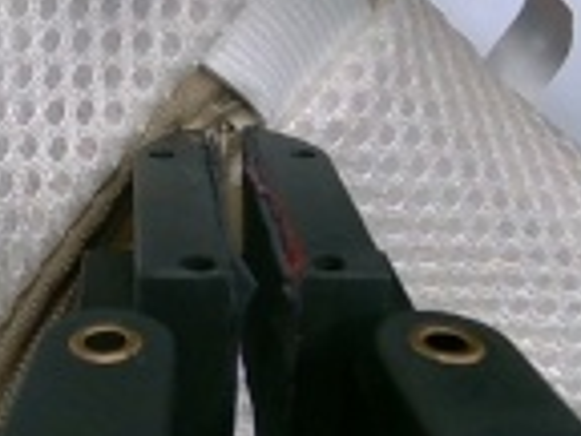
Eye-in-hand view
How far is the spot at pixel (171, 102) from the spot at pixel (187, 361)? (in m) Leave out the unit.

0.058

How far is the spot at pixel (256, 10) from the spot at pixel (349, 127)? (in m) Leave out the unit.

0.025

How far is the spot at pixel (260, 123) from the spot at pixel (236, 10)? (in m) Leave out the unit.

0.018

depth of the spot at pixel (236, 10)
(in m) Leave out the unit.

0.133

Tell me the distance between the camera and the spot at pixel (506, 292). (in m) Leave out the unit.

0.158

